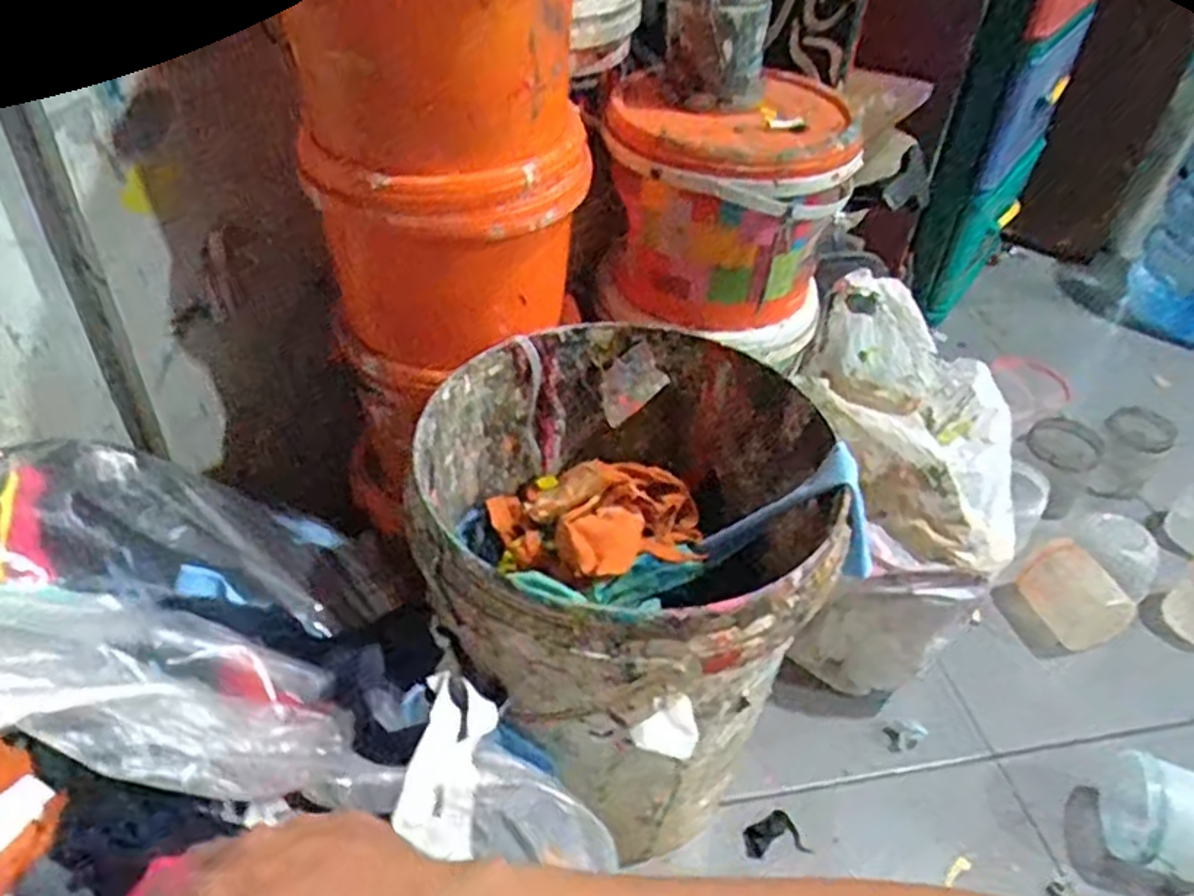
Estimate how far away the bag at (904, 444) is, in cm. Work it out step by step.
Endpoints: (841, 278), (1001, 573)
True span ≈ 32.3 cm
Span in the image = √((1001 - 841)² + (573 - 278)²) = 336 px
Focal length ≈ 850 px
Depth = focal length × true span / span in the image = 850 × 32.3 / 336 = 81.7 cm
